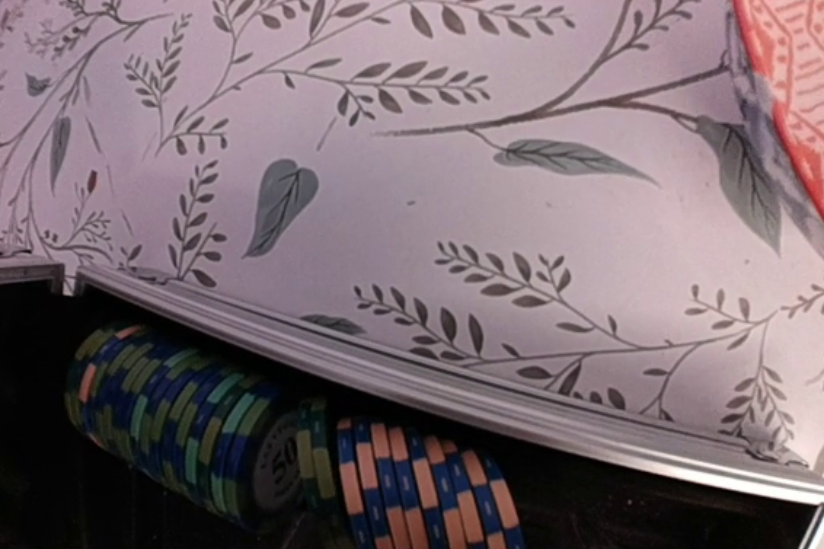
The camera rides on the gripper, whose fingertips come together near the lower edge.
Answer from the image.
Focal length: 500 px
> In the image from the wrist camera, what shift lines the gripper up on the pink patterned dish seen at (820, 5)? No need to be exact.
0.10m right / 0.11m up.
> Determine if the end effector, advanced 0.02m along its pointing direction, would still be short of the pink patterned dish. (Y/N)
Y.
